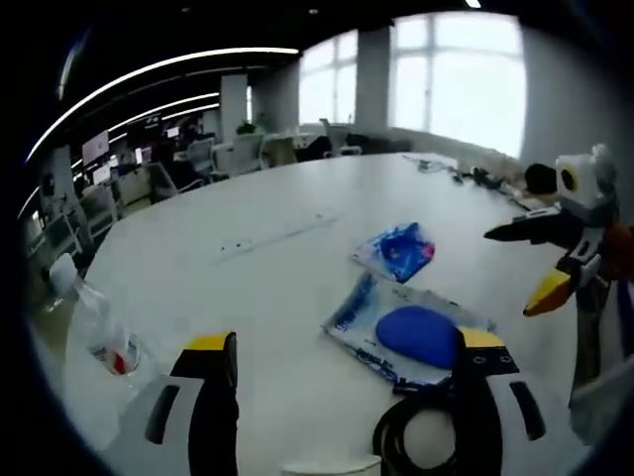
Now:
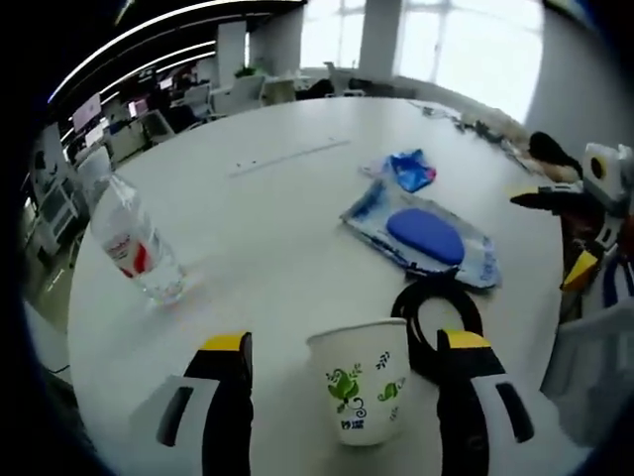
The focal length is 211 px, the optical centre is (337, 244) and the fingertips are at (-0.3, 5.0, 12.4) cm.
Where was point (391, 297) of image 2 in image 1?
[375, 418]
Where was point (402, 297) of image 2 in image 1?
[387, 417]
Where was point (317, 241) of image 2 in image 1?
[298, 353]
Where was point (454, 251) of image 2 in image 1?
[451, 352]
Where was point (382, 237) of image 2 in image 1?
[369, 348]
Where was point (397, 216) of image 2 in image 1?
[388, 318]
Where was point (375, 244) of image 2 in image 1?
[361, 357]
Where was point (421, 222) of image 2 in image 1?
[415, 322]
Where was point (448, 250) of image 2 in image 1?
[444, 352]
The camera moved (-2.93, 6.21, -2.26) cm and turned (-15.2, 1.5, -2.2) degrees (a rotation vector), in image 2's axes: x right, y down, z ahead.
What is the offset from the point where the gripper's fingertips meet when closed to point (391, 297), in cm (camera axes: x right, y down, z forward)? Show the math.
Match in image 1: (375, 418)
Lens distortion: too large to triangulate
Estimated depth ≈ 20.6 cm
Right of the camera ≈ 5.5 cm
Down from the camera ≈ 5.4 cm
Offset = (right, down, depth) - fingertips = (5.5, 5.4, 20.6) - (-0.3, 5.0, 12.4) = (5.8, 0.4, 8.2) cm
Would closing now pinch that exact spot? no
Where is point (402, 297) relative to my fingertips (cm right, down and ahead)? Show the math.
Match in image 1: (387, 417)
Lens distortion: too large to triangulate
Estimated depth ≈ 19.3 cm
Right of the camera ≈ 6.3 cm
Down from the camera ≈ 5.2 cm
Offset = (right, down, depth) - fingertips = (6.3, 5.2, 19.3) - (-0.3, 5.0, 12.4) = (6.6, 0.2, 6.9) cm
Would closing now pinch that exact spot? no
